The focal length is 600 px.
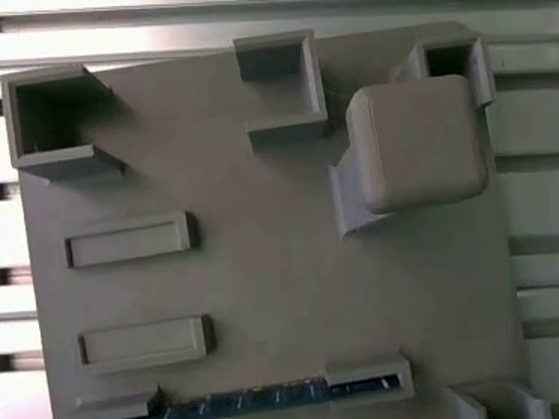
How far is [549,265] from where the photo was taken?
277mm

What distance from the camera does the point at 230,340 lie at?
268 mm

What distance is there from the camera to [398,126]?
0.134 m

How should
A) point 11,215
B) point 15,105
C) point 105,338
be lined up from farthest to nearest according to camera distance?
point 11,215 → point 105,338 → point 15,105

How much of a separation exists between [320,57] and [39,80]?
12.2 cm

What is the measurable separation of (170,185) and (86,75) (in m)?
0.059

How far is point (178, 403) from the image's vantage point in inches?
10.24

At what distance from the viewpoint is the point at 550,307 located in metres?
0.276

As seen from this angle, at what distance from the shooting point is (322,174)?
27.3cm

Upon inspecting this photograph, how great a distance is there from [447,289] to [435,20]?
5.08 inches

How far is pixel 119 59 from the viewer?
0.935 ft

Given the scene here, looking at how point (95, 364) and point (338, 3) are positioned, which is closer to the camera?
point (95, 364)

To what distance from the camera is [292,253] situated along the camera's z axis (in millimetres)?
271

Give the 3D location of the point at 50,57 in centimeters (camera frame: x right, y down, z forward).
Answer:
(-10.8, -7.2, 28.6)

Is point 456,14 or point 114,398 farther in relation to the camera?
point 456,14

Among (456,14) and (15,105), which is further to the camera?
(456,14)

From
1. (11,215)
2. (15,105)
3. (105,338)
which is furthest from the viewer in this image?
(11,215)

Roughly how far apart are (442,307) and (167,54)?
174 millimetres

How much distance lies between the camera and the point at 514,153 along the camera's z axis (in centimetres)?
28.0

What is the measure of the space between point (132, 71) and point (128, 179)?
1.97 inches

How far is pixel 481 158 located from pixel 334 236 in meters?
0.140

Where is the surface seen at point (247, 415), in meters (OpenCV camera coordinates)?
(-0.014, 0.093, 0.266)

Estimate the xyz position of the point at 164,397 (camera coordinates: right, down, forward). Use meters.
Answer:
(-0.051, 0.084, 0.266)
